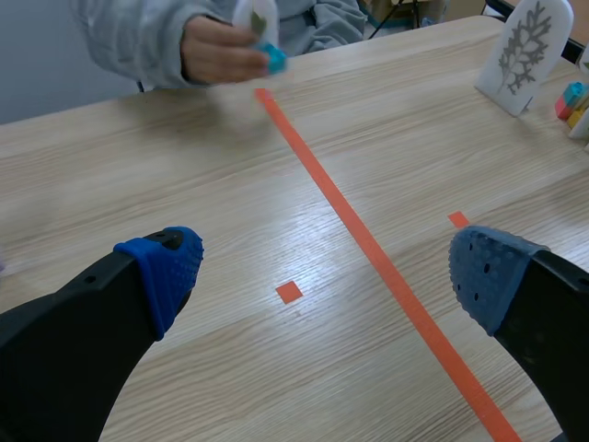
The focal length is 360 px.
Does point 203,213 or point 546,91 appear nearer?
point 203,213

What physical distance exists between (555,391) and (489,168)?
0.448 meters

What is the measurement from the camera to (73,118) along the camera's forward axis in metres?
0.499

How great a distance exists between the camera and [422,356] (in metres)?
0.324

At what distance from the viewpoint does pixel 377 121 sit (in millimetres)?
518

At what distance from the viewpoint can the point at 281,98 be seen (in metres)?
0.542

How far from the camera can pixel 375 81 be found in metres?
0.577

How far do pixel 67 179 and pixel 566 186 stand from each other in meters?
0.623

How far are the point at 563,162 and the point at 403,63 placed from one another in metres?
0.293

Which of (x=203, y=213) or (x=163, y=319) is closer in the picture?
(x=163, y=319)

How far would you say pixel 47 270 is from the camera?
0.361 m

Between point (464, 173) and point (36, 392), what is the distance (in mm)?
487

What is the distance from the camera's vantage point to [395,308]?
35.1 cm

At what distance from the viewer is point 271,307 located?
347mm

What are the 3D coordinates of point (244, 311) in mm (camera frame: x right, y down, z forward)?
(-51, 79, 343)

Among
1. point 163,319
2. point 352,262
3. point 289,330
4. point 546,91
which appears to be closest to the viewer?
point 163,319

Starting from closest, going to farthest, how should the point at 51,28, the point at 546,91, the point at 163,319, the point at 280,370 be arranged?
1. the point at 163,319
2. the point at 280,370
3. the point at 546,91
4. the point at 51,28

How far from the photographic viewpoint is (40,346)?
64 millimetres

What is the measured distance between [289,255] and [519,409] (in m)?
0.245

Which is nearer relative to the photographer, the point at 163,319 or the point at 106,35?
the point at 163,319

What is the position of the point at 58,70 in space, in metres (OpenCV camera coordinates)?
(-0.529, -0.351, 0.789)

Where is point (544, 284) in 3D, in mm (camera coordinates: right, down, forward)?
(57, 13, 82)

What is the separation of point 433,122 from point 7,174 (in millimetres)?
563
